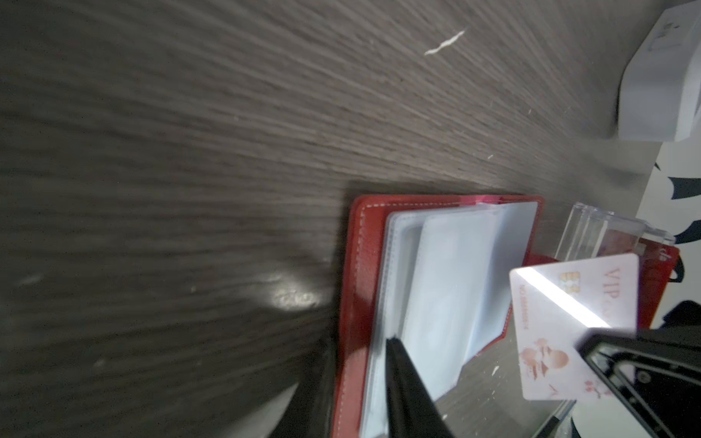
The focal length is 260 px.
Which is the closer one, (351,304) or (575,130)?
(351,304)

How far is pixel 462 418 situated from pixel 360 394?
0.494 ft

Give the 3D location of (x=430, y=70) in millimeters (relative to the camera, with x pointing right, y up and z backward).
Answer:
(28, 49, -89)

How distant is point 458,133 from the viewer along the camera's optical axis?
4.21 inches

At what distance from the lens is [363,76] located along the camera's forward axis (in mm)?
75

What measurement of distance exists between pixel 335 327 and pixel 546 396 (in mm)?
136

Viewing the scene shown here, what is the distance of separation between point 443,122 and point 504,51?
0.161 feet

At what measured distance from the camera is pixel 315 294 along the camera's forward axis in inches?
3.37

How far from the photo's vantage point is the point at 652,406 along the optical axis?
0.392 ft

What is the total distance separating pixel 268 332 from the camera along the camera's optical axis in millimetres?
79

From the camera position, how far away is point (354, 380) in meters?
0.097

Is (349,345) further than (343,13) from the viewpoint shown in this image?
Yes

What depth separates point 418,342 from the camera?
10.9 centimetres

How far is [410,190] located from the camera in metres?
0.099

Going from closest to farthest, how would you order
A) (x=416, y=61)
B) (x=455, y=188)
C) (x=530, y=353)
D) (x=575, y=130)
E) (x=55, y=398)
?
(x=55, y=398) < (x=416, y=61) < (x=455, y=188) < (x=530, y=353) < (x=575, y=130)

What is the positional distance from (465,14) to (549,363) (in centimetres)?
16.3

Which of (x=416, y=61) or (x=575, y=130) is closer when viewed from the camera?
(x=416, y=61)

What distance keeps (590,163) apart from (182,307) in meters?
0.322

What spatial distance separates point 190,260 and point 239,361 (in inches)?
1.31

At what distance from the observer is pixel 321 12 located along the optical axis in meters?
0.064

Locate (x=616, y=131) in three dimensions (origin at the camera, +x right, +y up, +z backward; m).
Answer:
(0.279, 0.086, -0.264)

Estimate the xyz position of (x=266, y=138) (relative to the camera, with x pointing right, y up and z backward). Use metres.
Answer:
(-0.021, 0.019, -0.064)

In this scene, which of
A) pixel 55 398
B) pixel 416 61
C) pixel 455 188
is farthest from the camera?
pixel 455 188
